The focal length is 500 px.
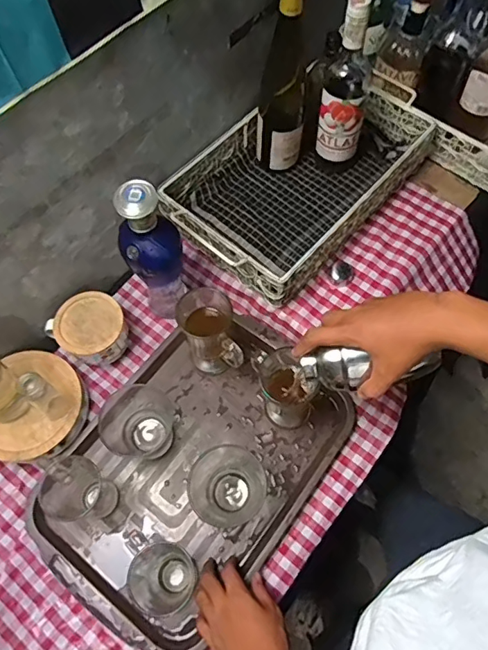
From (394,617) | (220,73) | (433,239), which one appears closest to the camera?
(394,617)

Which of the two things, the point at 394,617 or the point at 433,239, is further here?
the point at 433,239

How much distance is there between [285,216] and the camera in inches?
32.34

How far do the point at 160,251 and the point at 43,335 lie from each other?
248mm

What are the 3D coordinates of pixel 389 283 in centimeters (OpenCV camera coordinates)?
(22.4, -6.5, 75.9)

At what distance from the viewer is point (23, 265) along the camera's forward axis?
0.645 m

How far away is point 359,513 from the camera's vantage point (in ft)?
4.268

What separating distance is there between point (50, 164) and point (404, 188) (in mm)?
559

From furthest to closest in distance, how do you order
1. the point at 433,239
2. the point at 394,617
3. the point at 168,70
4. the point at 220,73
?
the point at 433,239, the point at 220,73, the point at 168,70, the point at 394,617

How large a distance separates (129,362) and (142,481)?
0.583 feet

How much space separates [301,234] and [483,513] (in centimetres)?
94.3

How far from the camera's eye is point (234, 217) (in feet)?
2.666

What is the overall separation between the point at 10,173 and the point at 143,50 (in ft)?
0.709

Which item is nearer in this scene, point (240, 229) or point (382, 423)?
point (382, 423)

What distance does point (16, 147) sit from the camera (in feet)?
1.759

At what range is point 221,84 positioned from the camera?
71.8 centimetres

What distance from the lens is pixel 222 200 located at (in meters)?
0.825

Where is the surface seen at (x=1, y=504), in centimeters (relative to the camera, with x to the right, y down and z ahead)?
(-33.0, 24.5, 68.4)

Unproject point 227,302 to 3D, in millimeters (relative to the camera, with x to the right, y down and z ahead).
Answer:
(-26, -36, 778)

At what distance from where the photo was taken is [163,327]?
79.6 cm

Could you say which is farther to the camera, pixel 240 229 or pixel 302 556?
pixel 240 229

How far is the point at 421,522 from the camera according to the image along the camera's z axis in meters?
1.268

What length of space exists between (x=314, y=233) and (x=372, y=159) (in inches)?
7.13
